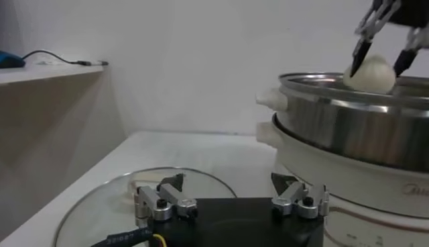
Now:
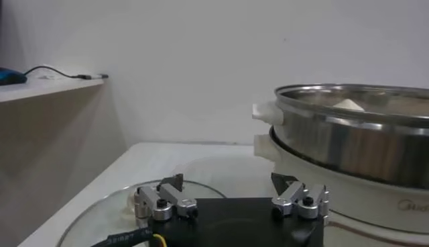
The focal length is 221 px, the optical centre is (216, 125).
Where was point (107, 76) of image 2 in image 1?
[107, 63]
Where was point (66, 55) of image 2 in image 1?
[64, 41]
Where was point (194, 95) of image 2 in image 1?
[195, 84]
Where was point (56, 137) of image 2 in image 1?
[55, 124]
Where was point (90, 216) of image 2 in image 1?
[90, 201]
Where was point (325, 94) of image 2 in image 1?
[329, 83]
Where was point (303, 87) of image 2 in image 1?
[307, 75]
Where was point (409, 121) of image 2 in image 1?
[417, 103]
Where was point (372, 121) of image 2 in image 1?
[378, 104]
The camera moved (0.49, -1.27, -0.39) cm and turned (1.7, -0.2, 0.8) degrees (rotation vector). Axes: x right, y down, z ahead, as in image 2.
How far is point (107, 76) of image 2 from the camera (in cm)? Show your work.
Same point in image 1: (107, 63)
Lens distortion: small
With the camera's turn undone = (107, 63) rotated by (-1.7, 0.2, -0.8) degrees = (108, 72)
Disparity in y = 72 - 76 = -4 px, too small to triangulate
Estimated depth ≈ 71.2 cm
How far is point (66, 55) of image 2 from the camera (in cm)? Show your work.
Same point in image 1: (64, 41)
Lens distortion: small
With the camera's turn undone = (64, 41) rotated by (-1.7, 0.2, -0.8) degrees = (66, 51)
Disparity in y = 51 - 55 = -4 px, too small to triangulate
Estimated depth ≈ 70.9 cm
